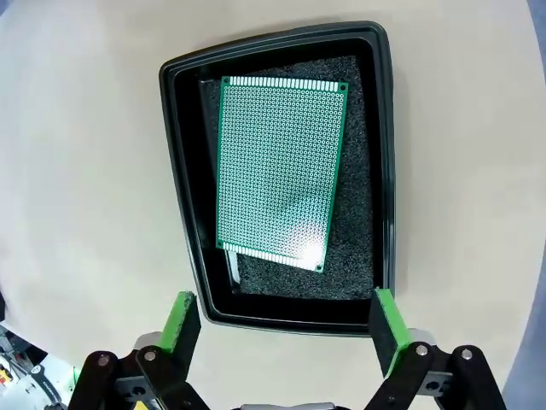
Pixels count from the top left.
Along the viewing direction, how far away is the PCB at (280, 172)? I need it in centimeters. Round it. 19 cm.
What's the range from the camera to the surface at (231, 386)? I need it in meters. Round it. 0.30 m.
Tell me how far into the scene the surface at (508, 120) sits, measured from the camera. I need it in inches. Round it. 6 in.
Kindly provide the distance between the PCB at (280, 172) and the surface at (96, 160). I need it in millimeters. 189 mm.
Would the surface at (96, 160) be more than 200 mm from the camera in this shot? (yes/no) Yes.
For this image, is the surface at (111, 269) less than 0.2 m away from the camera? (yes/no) No.
